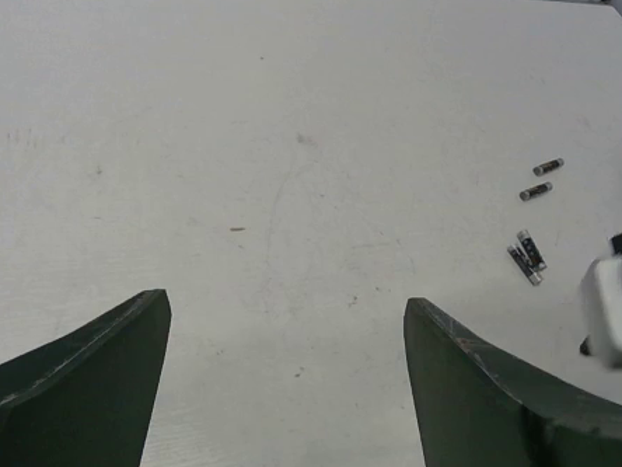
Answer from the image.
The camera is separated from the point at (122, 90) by 51 centimeters.
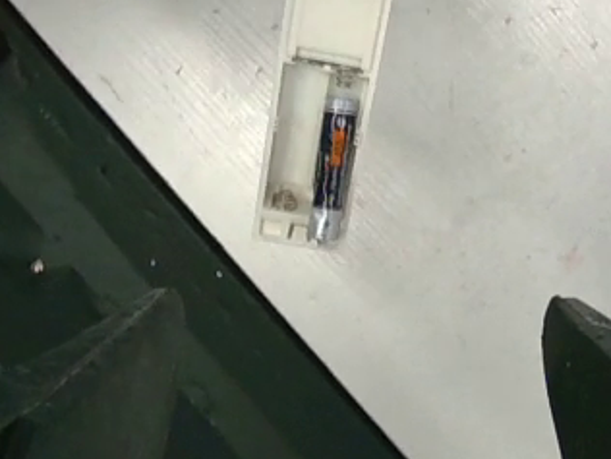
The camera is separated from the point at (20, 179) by 40 centimeters.
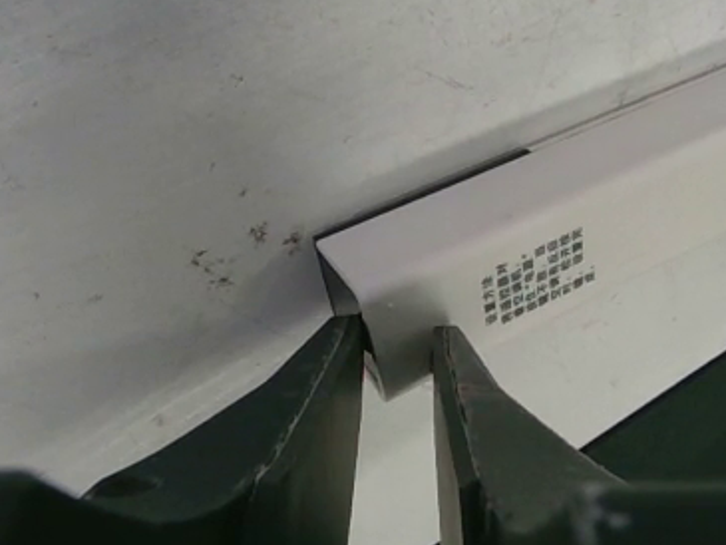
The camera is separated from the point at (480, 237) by 14 centimeters.
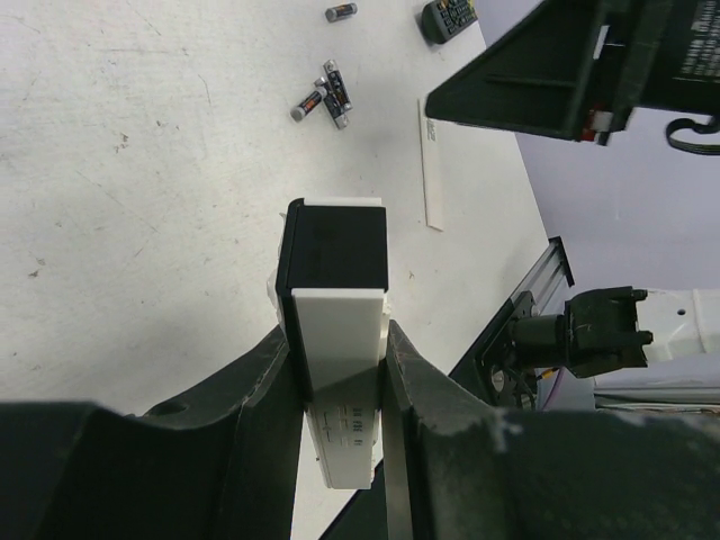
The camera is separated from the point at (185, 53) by 27 centimeters.
